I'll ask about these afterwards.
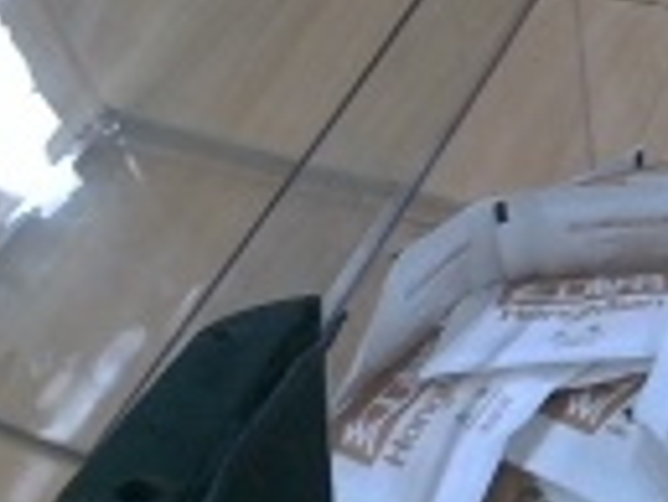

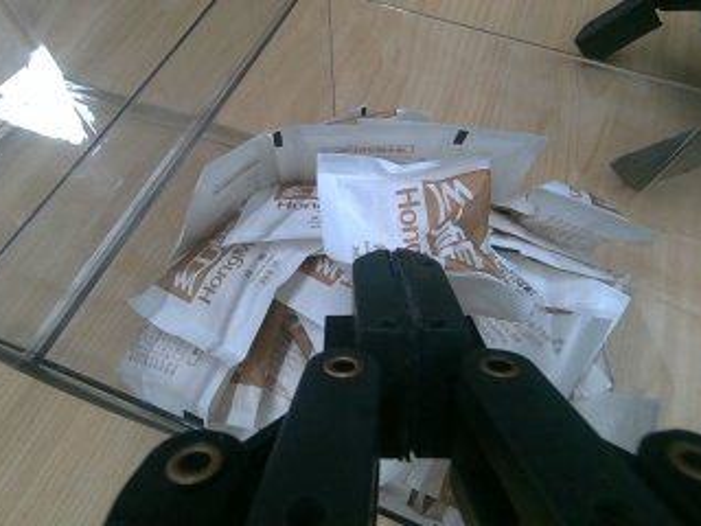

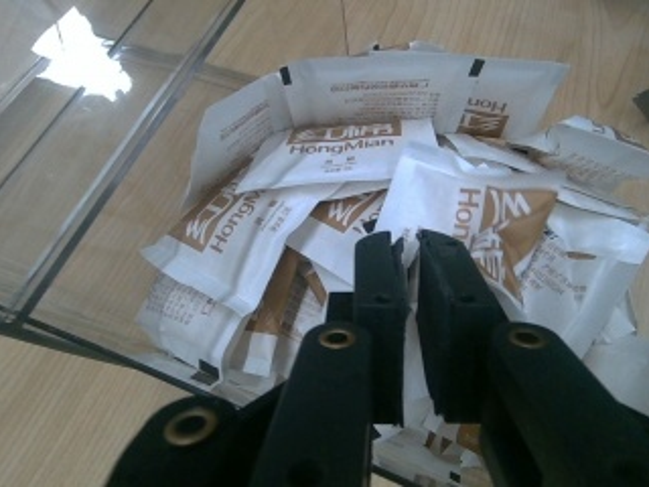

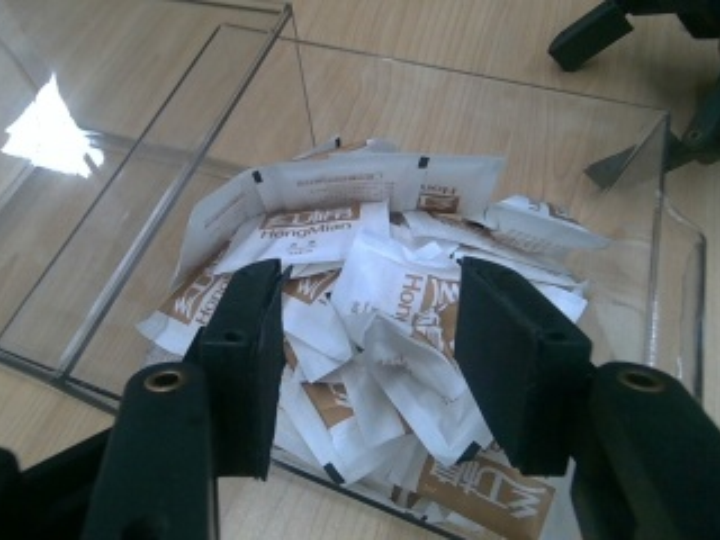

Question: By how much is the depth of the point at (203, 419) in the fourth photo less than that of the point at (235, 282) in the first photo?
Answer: 152 millimetres

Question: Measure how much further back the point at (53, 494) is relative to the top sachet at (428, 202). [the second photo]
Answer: 48 millimetres

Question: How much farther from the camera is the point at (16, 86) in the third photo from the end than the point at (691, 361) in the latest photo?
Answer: 149 millimetres

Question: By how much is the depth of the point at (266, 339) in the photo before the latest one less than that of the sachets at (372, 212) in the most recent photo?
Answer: 59 millimetres

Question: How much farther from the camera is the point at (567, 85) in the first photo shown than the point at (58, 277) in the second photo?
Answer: 44 millimetres

